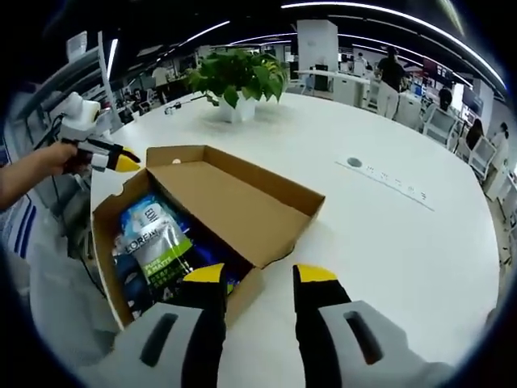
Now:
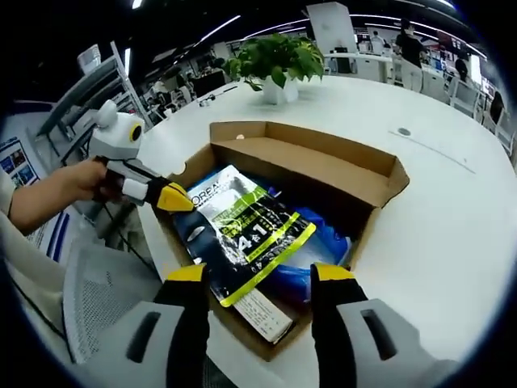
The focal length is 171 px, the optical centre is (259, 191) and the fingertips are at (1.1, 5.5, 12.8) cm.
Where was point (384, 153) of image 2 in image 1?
[311, 192]
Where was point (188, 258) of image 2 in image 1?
[113, 276]
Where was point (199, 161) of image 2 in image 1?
[134, 184]
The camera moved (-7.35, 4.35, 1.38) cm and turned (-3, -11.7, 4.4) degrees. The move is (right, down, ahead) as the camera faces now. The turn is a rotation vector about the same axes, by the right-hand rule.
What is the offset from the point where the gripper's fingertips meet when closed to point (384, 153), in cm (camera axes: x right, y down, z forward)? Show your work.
Match in image 1: (311, 192)
Lens distortion: too large to triangulate
Depth ~ 21.9 cm
Right of the camera ~ 20.4 cm
Down from the camera ~ -6.2 cm
Offset = (right, down, depth) - fingertips = (20.4, -6.2, 21.9) - (1.1, 5.5, 12.8) = (19.3, -11.7, 9.1) cm
Would the fingertips close on that exact spot? no
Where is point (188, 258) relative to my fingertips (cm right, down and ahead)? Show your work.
Match in image 1: (113, 276)
Lens distortion: too large to triangulate
Depth ~ 17.6 cm
Right of the camera ~ -8.3 cm
Down from the camera ~ 7.8 cm
Offset = (right, down, depth) - fingertips = (-8.3, 7.8, 17.6) - (1.1, 5.5, 12.8) = (-9.4, 2.3, 4.8) cm
Would the fingertips close on that exact spot? no
